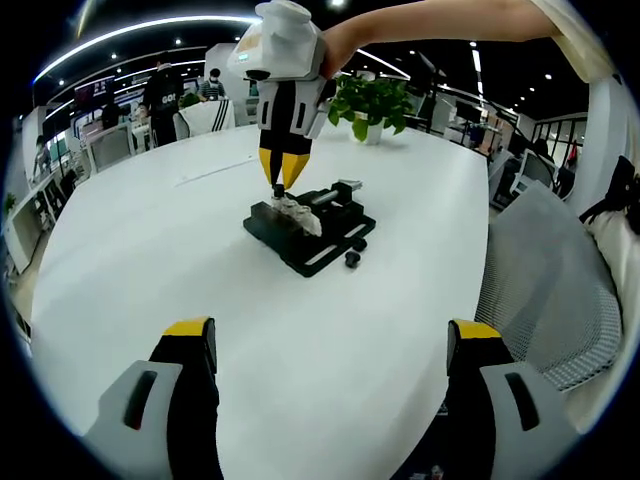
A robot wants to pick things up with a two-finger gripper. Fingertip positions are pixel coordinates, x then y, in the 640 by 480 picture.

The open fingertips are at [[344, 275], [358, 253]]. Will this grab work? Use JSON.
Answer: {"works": true}

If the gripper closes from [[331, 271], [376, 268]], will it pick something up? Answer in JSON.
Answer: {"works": false, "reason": "slips"}

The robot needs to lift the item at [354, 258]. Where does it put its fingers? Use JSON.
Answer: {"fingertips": [[335, 257], [367, 267]]}

